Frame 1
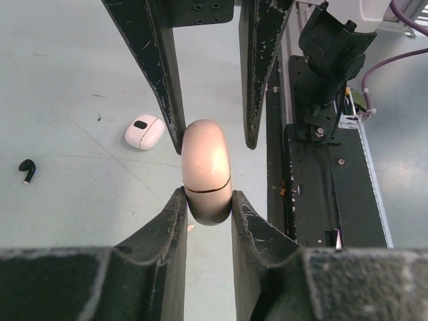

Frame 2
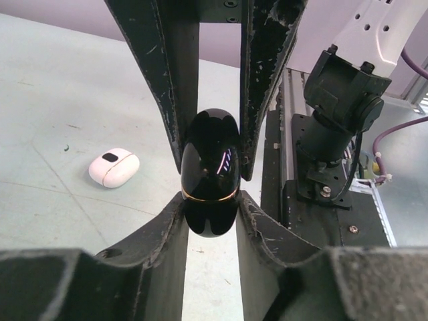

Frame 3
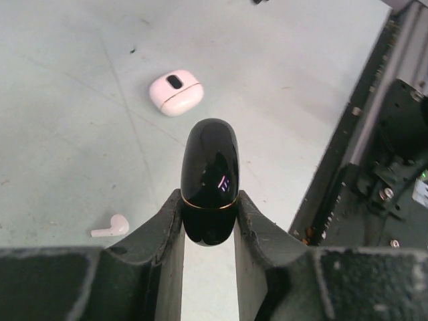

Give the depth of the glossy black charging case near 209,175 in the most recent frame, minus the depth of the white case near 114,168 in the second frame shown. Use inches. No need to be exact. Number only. -8
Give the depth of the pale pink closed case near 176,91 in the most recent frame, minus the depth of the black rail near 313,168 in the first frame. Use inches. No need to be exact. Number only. -5
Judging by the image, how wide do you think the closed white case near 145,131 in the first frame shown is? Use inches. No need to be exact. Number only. 2
